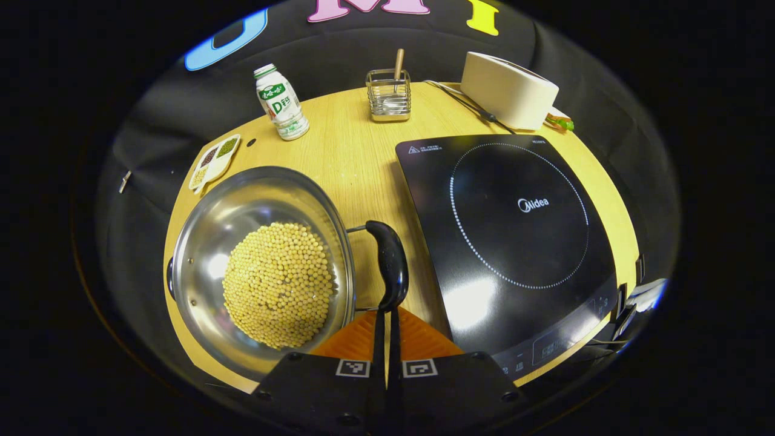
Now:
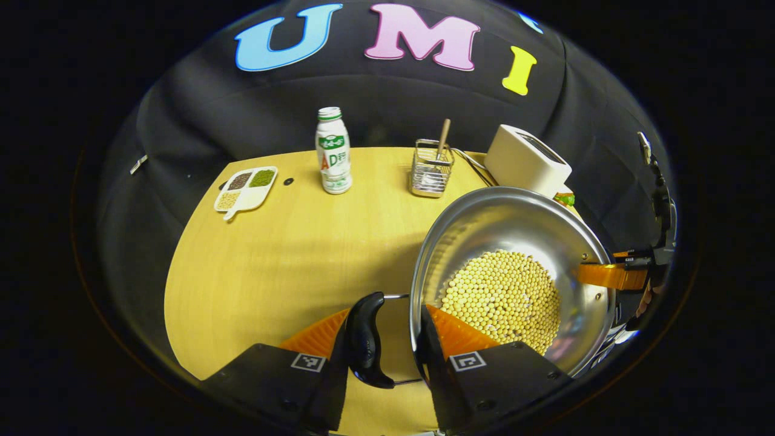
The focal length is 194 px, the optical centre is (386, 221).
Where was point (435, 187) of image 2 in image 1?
[397, 109]
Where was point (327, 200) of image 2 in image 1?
[284, 147]
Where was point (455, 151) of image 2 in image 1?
[427, 82]
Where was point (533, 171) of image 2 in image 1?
[512, 87]
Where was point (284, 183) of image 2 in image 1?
[247, 145]
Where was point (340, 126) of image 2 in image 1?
[277, 76]
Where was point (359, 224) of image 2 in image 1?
[315, 161]
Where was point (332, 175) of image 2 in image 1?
[282, 122]
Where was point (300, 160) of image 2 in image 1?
[261, 122]
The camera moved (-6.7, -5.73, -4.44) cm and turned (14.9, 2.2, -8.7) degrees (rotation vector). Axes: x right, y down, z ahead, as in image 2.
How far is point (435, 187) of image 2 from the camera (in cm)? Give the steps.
Same point in image 1: (397, 109)
Lens distortion: too large to triangulate
Estimated depth ≈ 39.0 cm
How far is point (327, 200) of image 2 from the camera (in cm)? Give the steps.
Same point in image 1: (284, 147)
Lens distortion: too large to triangulate
Estimated depth ≈ 39.1 cm
